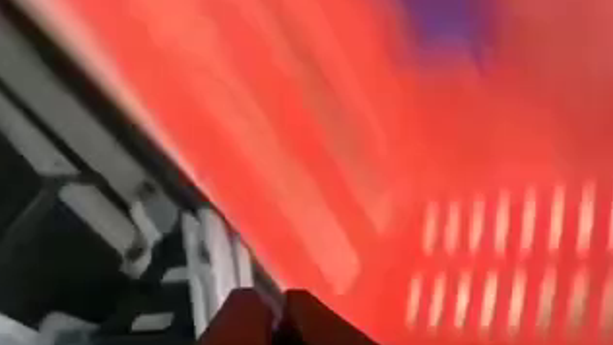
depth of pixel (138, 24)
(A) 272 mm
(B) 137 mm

B

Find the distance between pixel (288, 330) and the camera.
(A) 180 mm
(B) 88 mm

B

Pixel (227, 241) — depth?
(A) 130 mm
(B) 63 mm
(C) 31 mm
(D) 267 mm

D

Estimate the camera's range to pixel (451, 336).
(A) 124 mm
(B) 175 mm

B

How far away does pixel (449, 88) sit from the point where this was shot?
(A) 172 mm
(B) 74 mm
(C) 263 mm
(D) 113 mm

A

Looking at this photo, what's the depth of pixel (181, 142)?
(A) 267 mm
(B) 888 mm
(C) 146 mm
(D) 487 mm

C

